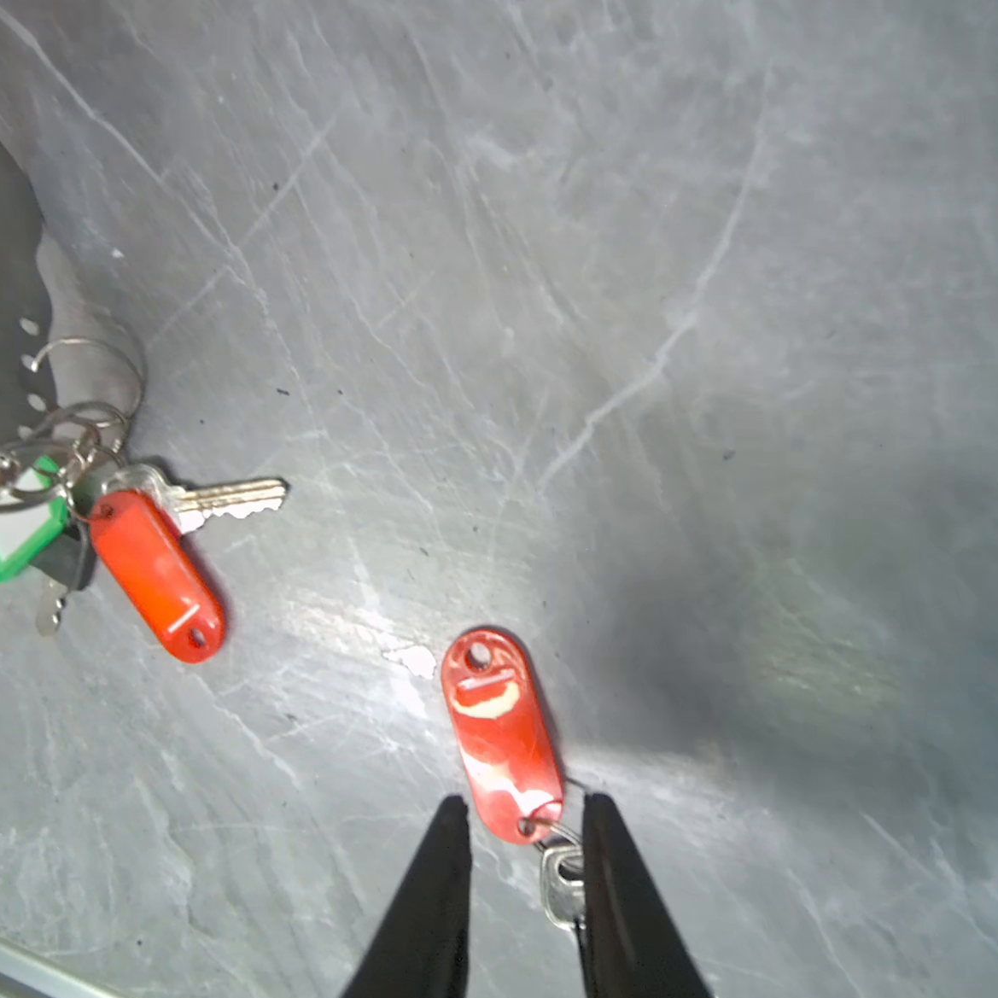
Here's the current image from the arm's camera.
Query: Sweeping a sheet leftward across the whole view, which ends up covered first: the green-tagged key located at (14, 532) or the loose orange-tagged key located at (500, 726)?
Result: the loose orange-tagged key
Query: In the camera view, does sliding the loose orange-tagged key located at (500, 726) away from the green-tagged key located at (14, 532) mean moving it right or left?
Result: right
